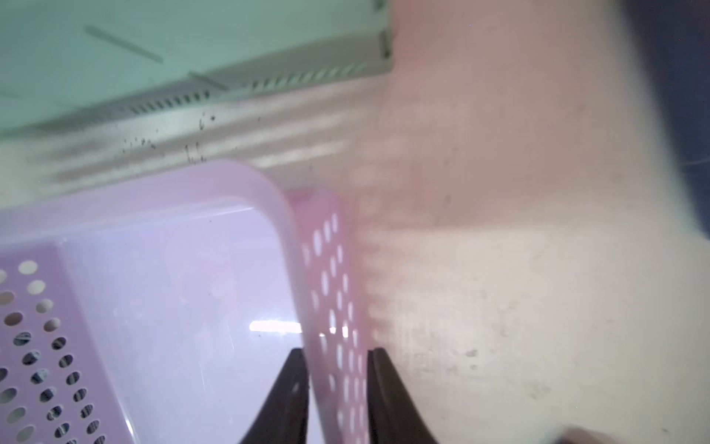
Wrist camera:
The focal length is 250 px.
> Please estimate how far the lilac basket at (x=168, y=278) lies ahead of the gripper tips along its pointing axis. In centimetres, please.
7.2 cm
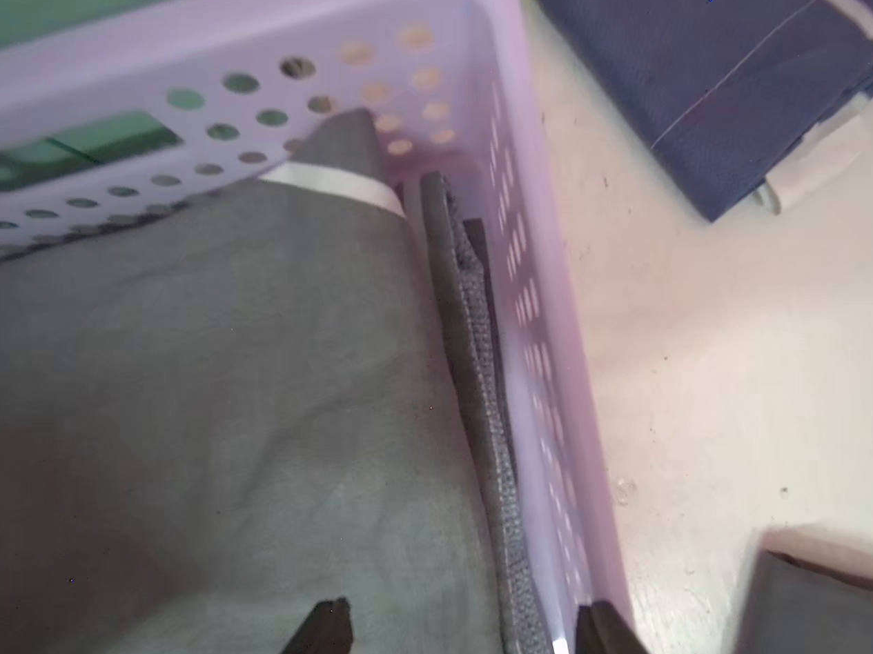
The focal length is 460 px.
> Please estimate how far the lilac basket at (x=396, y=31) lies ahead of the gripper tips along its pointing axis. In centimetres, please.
7.7 cm
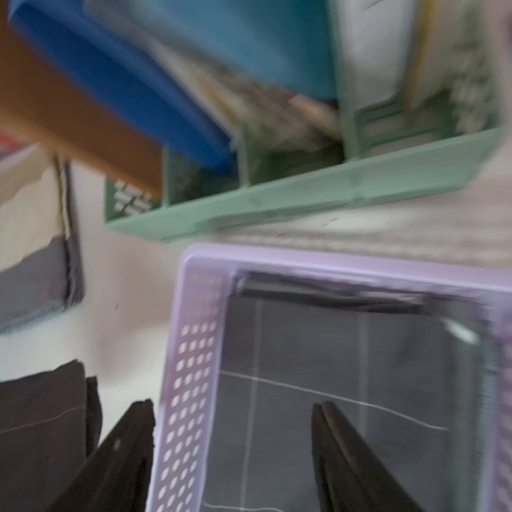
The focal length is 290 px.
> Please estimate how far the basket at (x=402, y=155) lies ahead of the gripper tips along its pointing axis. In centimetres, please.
13.0 cm
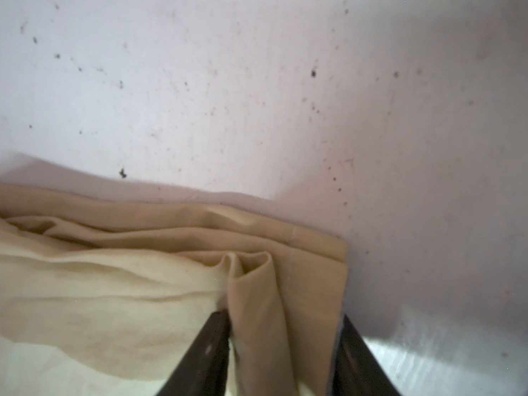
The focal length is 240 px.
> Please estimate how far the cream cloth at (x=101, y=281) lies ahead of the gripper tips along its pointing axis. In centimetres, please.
0.8 cm
